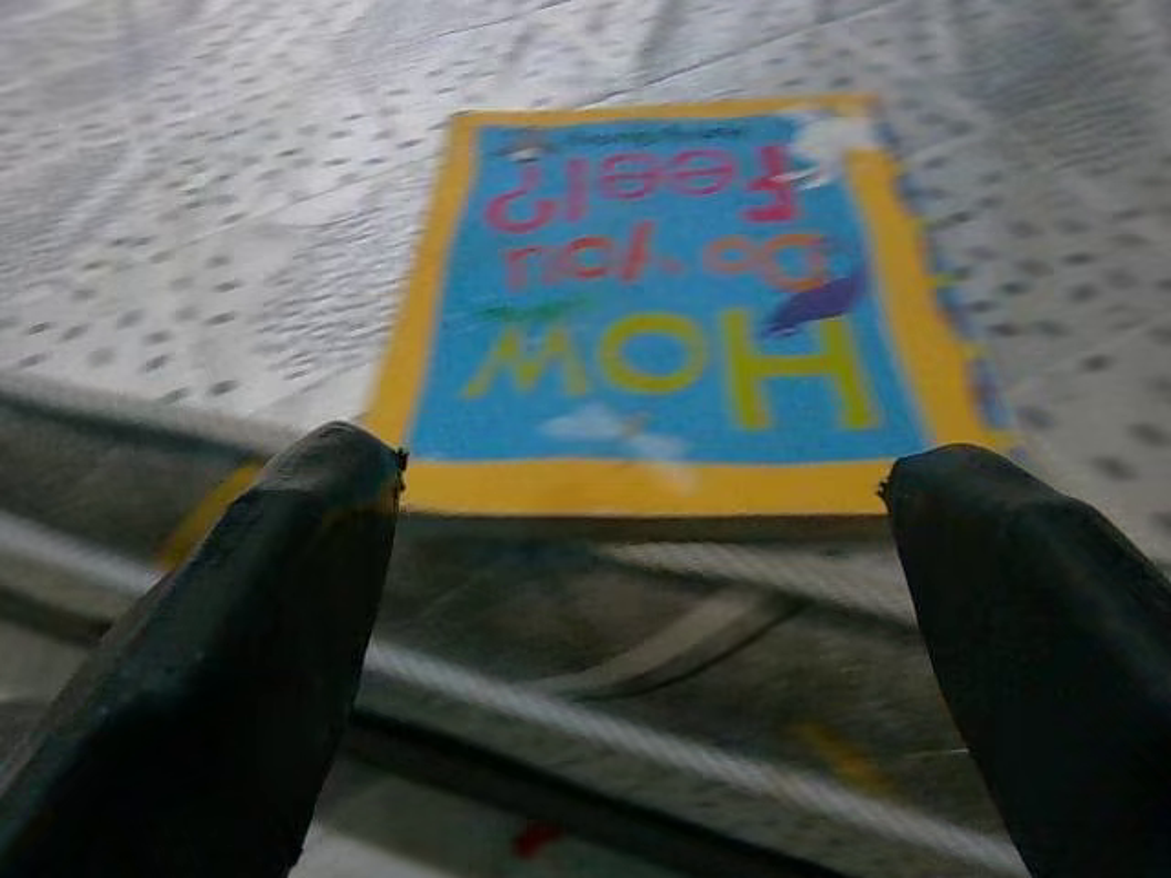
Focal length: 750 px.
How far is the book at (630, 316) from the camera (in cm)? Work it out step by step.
Physical span ~ 17.2 cm
Edges: (395, 328), (956, 300)
Span in the image = sqrt((956 - 395)**2 + (328 - 300)**2) = 562 px
Distance from the camera = focal length * physical span / span in the image = 750 * 17.2 / 562 = 23.0 cm
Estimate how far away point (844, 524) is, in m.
0.181
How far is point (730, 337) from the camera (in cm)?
21.9
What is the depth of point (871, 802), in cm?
20.1
